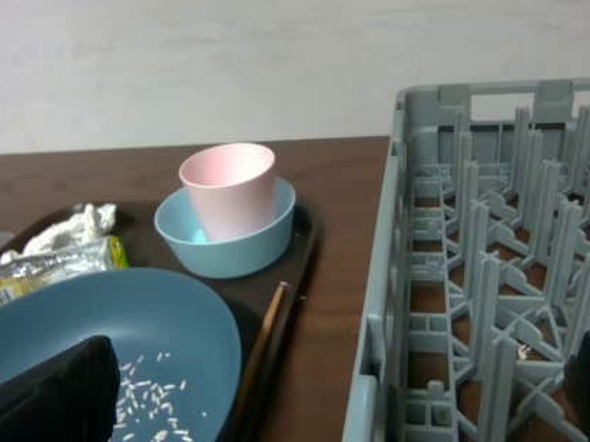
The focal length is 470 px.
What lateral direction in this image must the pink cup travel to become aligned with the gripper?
right
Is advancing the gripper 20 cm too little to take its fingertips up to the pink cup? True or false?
True.
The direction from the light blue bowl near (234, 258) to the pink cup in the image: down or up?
up
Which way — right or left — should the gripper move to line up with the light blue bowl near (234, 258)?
left
